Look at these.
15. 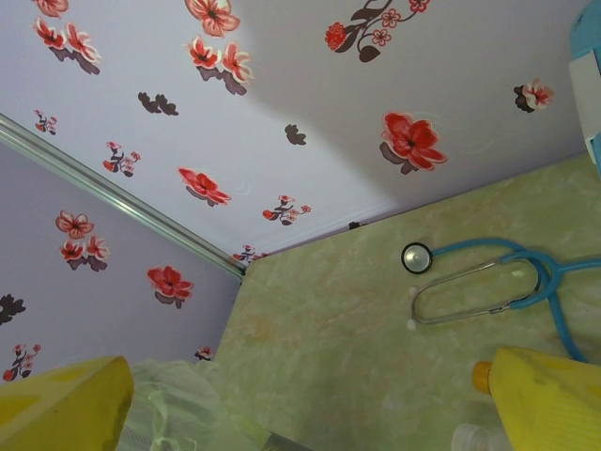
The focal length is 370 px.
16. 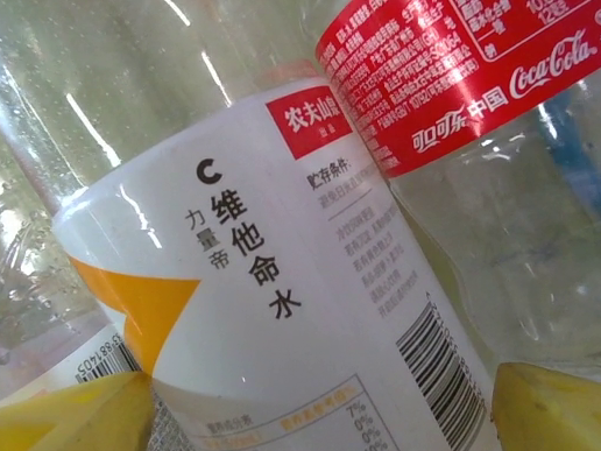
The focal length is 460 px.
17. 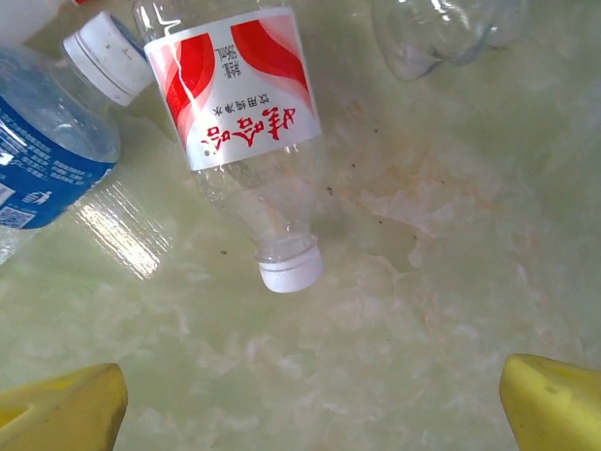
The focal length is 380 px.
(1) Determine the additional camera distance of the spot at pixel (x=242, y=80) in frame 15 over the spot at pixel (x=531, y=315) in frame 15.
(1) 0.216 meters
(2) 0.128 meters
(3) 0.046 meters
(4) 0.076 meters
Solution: 2
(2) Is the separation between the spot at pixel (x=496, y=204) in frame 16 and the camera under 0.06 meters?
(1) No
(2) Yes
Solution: 1
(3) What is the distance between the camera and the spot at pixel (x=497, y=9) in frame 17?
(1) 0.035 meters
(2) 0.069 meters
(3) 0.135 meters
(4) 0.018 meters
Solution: 3
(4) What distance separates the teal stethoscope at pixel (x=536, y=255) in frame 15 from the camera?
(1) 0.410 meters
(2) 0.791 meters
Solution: 1
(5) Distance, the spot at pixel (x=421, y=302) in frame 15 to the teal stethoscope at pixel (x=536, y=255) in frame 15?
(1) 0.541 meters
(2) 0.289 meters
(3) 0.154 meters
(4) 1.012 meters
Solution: 3
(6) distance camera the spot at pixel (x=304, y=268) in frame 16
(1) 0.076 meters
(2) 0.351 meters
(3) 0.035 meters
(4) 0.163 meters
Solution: 1
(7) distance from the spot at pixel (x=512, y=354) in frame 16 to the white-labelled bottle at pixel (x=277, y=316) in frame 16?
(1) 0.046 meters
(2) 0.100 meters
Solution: 2
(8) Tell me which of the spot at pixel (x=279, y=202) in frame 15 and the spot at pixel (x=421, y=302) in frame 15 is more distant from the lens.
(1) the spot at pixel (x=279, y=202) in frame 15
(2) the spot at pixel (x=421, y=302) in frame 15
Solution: 1
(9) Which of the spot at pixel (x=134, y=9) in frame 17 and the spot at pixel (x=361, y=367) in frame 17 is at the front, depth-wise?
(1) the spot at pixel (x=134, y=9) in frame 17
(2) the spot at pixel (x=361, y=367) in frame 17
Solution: 1
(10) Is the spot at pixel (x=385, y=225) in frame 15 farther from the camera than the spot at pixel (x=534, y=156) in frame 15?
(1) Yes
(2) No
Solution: 1
